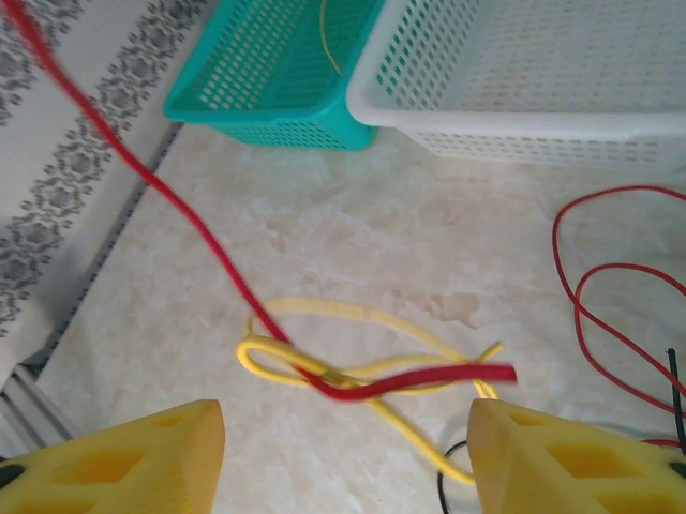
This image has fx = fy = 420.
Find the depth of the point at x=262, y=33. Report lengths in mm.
Roughly 550 millimetres from the viewpoint.
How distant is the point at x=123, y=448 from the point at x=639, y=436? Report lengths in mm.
Around 289 millimetres, point to point.
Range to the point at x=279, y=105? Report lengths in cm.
54.8 centimetres, roughly.
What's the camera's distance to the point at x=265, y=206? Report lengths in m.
About 0.491 metres.
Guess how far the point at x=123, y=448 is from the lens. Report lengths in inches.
Somewhere near 2.8 inches.
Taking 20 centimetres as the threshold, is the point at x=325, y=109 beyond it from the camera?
yes
